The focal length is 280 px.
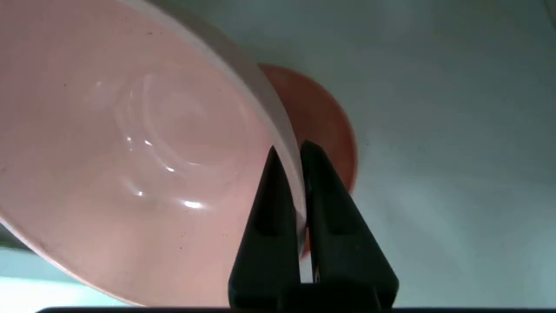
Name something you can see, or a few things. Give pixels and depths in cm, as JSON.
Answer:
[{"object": "pink bowl", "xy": [130, 149], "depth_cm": 15.6}]

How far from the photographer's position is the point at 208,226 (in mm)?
156

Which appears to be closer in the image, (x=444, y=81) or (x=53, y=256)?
(x=53, y=256)

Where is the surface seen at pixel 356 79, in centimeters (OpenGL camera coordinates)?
(6.1, 6.2, -21.7)

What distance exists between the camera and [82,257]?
0.145m

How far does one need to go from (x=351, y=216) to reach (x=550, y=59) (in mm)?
231

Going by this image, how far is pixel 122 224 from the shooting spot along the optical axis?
15.7 cm

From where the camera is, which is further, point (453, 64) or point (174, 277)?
point (453, 64)

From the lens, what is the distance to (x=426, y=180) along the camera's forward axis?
0.590 ft

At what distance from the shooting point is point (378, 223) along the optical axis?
0.570 ft

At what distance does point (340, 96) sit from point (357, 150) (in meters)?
0.047

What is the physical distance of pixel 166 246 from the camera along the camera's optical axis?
156 mm

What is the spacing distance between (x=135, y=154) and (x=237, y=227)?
0.071 m

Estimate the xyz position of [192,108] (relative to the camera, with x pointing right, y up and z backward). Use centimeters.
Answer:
(-4.3, 2.6, -14.1)

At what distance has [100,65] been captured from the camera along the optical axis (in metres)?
0.129

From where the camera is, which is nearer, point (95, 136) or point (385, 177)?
point (95, 136)

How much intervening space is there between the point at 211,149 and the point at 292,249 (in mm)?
92

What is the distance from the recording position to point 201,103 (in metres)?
0.138
